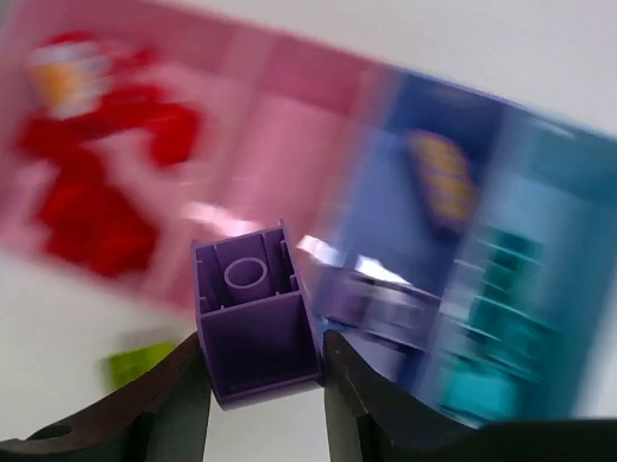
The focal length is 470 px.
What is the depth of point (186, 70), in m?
0.33
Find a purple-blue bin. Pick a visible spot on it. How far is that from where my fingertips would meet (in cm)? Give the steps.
Where the fingertips would meet: at (268, 340), depth ~ 14.9 cm
Purple-blue bin: at (252, 311), depth ~ 13.3 cm
Ahead = object depth - fingertip depth = 13.3 - 14.9 = -1.6 cm
Right of the fingertips ~ -0.4 cm
Down from the fingertips ~ -1.0 cm
Total distance = sqrt(ahead**2 + right**2 + down**2) = sqrt((-1.6)**2 + (-0.4)**2 + (-1.0)**2) = 1.9 cm
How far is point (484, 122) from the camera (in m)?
0.26
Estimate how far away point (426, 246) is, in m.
0.30
